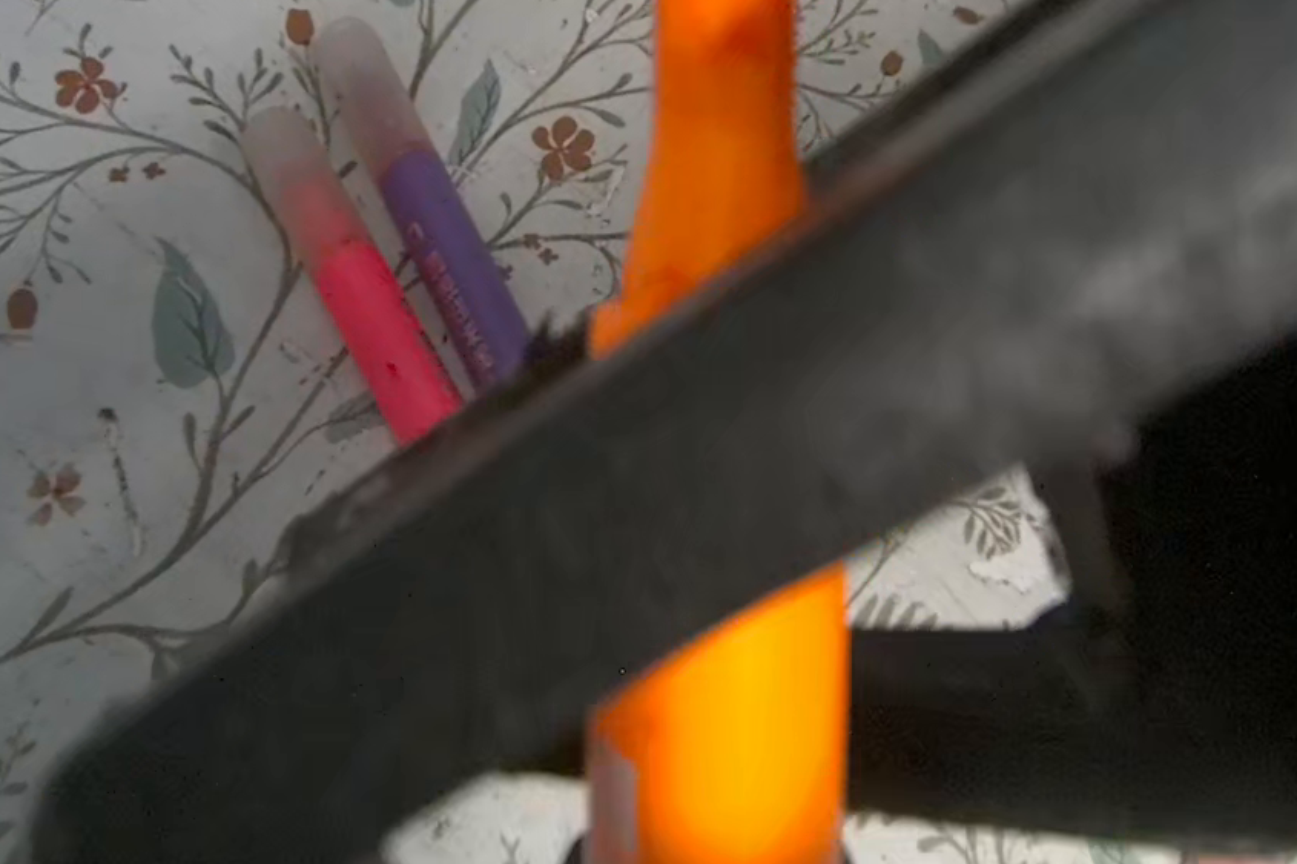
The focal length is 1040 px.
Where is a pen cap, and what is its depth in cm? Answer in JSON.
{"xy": [352, 59], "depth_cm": 23.3}
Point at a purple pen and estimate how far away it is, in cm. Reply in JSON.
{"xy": [465, 283], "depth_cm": 21.9}
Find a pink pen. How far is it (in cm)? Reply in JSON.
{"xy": [290, 168], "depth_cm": 22.2}
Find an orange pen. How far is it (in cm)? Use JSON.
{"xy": [659, 846], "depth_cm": 5.8}
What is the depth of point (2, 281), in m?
0.210
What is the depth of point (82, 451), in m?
0.201
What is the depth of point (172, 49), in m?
0.238
